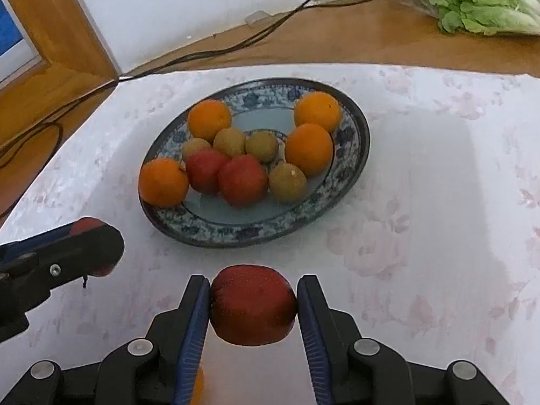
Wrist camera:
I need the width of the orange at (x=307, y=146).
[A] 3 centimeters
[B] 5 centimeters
A
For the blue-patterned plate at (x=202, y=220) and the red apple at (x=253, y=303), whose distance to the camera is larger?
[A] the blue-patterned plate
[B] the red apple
A
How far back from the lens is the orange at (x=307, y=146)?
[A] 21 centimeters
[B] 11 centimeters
A
